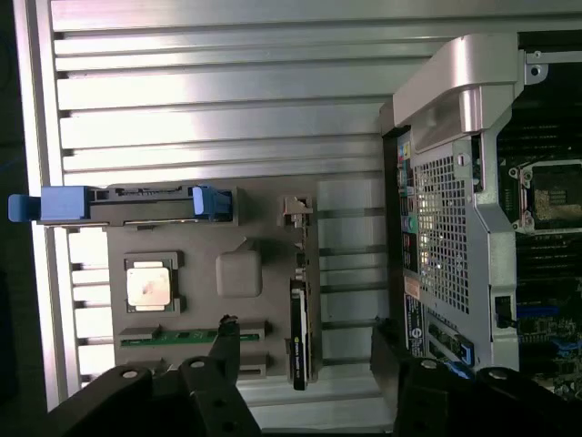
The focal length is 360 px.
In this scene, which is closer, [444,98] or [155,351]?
[444,98]

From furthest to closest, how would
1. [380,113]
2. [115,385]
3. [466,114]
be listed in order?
1. [380,113]
2. [466,114]
3. [115,385]

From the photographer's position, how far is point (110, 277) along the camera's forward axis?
36.8 centimetres

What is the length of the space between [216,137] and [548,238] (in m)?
0.361

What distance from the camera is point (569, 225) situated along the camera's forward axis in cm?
36.7

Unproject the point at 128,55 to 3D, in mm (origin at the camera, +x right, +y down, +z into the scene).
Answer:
(-169, -175, 371)

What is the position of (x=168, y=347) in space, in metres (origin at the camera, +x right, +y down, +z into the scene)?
(-0.127, 0.130, 0.371)

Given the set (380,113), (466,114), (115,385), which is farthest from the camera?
(380,113)

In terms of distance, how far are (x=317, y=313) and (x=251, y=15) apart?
32.0 cm

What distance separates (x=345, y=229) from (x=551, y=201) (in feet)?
0.703

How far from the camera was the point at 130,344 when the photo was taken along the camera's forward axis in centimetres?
34.7

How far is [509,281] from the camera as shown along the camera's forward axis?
0.706 feet

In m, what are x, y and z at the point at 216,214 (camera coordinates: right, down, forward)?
(-0.056, -0.006, 0.273)

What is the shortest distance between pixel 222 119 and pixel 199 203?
18.9 centimetres

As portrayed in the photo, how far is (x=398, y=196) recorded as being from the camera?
36.3 centimetres

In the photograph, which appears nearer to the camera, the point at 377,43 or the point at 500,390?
the point at 500,390

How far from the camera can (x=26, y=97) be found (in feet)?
1.213

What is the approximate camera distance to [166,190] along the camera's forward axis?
0.221m

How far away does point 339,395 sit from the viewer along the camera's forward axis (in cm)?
38.8

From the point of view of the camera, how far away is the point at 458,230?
0.822 feet

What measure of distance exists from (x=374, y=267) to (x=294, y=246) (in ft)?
0.294

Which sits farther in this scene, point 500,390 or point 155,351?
point 155,351

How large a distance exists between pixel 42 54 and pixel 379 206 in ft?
1.274
